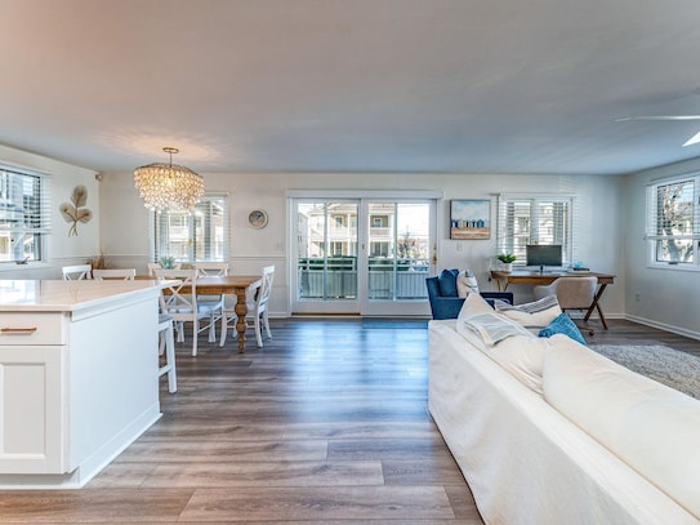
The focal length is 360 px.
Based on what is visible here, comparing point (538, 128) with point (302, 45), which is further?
point (538, 128)

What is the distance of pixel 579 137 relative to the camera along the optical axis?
3554 millimetres

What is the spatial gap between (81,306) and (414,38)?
2.08 meters

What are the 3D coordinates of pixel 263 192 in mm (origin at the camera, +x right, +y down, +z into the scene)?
(-1308, -1054, 5495)

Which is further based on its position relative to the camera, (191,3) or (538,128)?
(538,128)

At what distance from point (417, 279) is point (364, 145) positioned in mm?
2557

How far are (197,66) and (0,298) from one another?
1.62 metres

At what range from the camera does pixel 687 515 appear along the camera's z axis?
0.66 m

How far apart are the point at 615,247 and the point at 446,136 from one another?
153 inches

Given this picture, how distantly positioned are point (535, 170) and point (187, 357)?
509 centimetres

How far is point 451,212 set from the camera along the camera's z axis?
18.2 feet

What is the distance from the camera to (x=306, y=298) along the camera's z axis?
5747mm

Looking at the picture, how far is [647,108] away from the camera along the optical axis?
2.80 metres

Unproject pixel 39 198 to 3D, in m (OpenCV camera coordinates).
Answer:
(-3.89, -0.81, 4.55)

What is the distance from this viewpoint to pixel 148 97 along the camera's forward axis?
2614 millimetres

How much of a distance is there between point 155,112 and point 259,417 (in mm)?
2478

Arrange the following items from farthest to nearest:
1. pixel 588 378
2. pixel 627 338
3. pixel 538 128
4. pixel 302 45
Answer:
pixel 627 338 > pixel 538 128 > pixel 302 45 > pixel 588 378

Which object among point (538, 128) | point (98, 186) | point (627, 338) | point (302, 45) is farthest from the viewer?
point (98, 186)

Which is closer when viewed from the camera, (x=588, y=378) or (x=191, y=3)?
(x=588, y=378)

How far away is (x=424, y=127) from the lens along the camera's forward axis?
326cm

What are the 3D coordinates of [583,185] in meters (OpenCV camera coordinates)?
(3.55, -1.18, 5.51)

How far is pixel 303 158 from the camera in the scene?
175 inches

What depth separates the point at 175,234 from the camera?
5.54 m
